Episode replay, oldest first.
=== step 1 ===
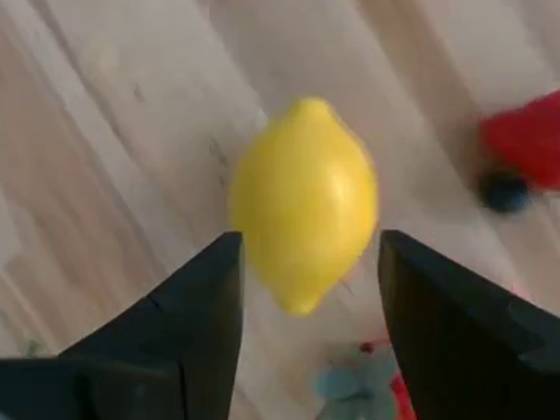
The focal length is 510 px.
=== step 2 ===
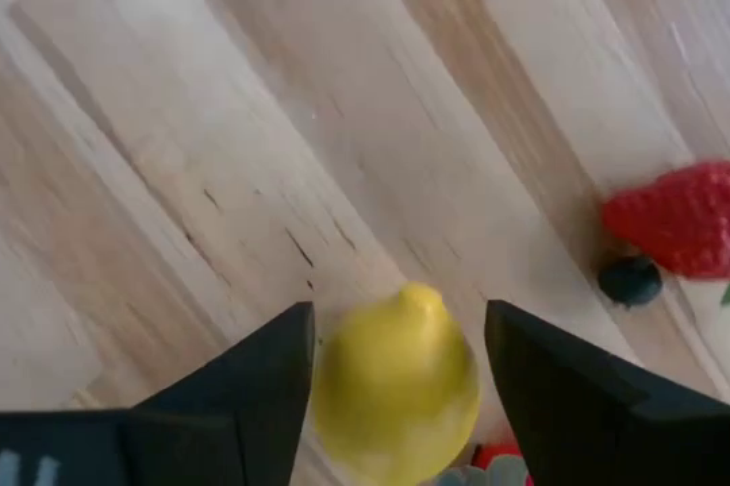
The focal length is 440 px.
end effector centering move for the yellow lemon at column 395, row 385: 0.3 cm to the left, 0.9 cm down
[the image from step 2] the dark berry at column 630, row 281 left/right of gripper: right
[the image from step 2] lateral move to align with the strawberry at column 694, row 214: 6.9 cm to the right
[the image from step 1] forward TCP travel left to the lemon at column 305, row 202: 2.5 cm
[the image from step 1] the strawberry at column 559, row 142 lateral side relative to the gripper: right
